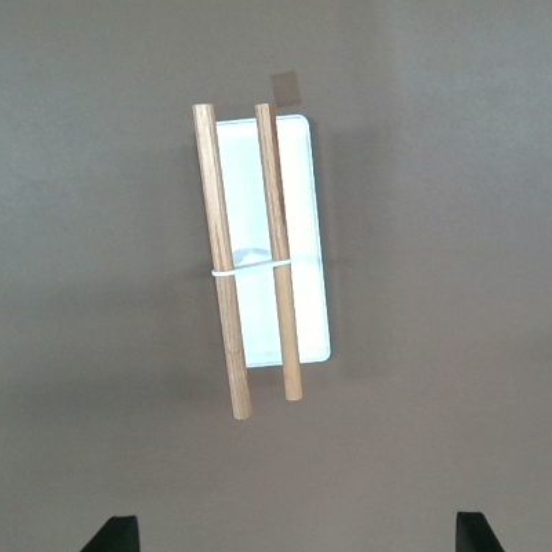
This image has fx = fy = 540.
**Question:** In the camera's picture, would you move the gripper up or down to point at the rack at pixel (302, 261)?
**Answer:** Up in the wrist-cam view.

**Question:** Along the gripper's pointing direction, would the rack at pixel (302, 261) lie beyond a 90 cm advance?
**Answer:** nope

